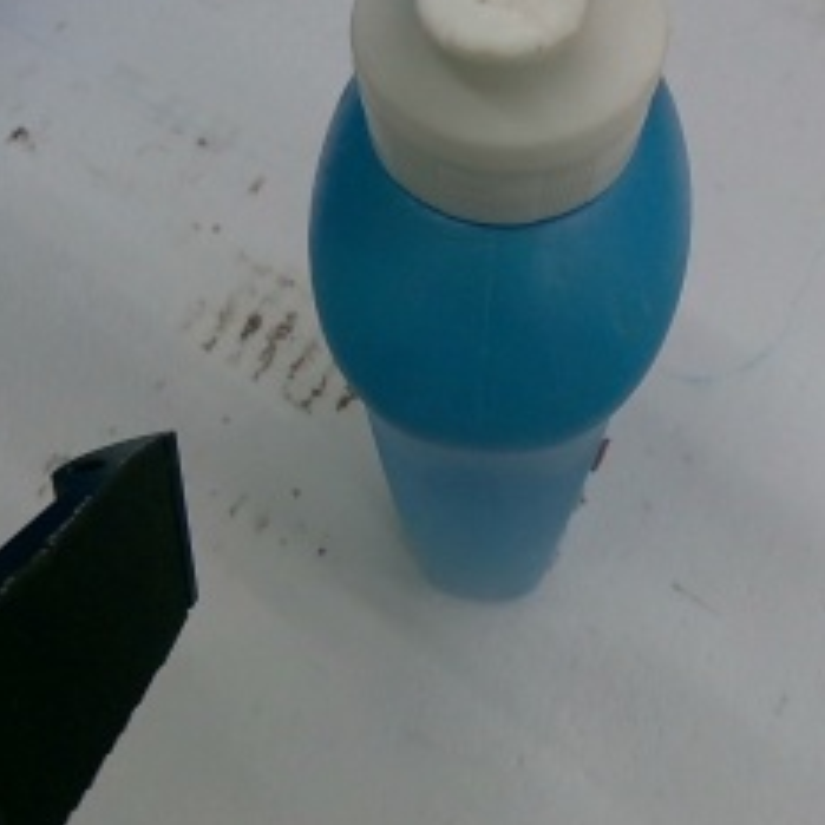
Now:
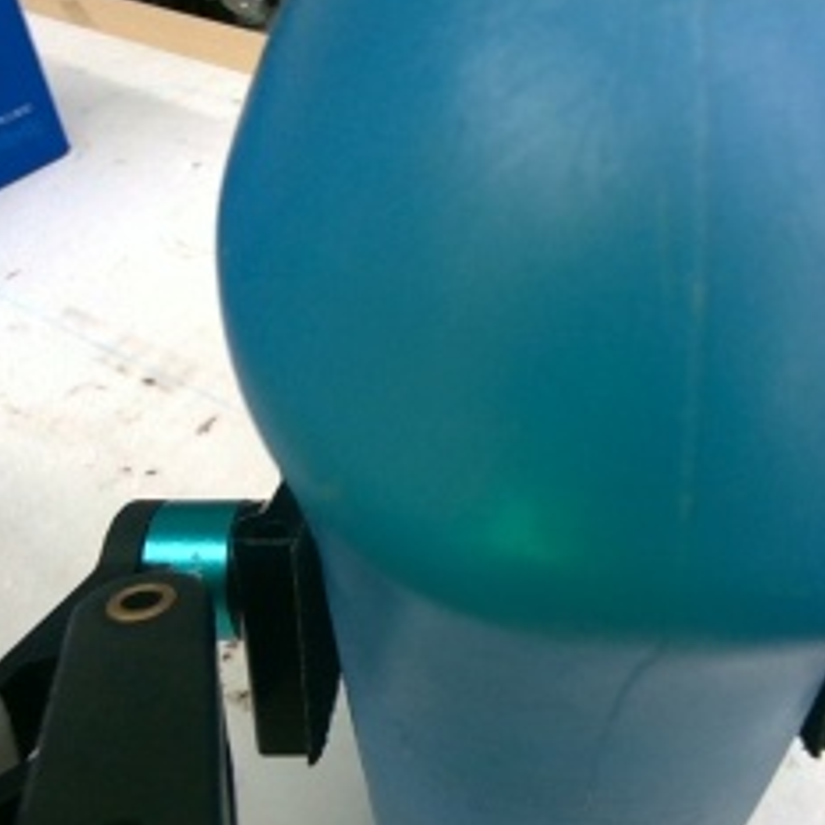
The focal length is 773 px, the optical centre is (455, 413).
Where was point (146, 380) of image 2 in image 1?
[200, 141]
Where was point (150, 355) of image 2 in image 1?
[199, 116]
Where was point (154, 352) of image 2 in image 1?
[202, 112]
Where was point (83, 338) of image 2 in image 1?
[138, 98]
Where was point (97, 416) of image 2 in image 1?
[164, 176]
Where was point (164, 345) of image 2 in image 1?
[210, 105]
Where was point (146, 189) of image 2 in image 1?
out of view
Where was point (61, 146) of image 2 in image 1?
out of view
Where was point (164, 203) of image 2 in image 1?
out of view
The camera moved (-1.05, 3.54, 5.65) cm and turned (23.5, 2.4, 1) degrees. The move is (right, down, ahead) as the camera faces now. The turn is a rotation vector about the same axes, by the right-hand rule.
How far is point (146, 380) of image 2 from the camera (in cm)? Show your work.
Match in image 1: (200, 141)
Lens distortion: small
Corrected for the turn = (200, 141) rotated by (-23.5, -2.4, -1) degrees = (176, 472)
Shift in y = 472 − 380 = 92 px
Pixels from centre = 472 − 413 = 59 px
Depth = (focal length × move down − pixels from centre × move ahead) / shift = (773 × 3.54 − 59 × 5.65) / 92 = (2736.42 − 333.35) / 92 = 2403.07 / 92 = 26.1 cm
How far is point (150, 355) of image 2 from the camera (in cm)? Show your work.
Match in image 1: (199, 116)
Lens distortion: small
Corrected for the turn = (199, 116) rotated by (-23.5, -2.4, -1) degrees = (178, 449)
Shift in y = 449 − 355 = 94 px
Pixels from centre = 449 − 413 = 36 px
Depth = (focal length × move down − pixels from centre × move ahead) / shift = (773 × 3.54 − 36 × 5.65) / 94 = (2736.42 − 203.4) / 94 = 2533.02 / 94 = 26.9 cm
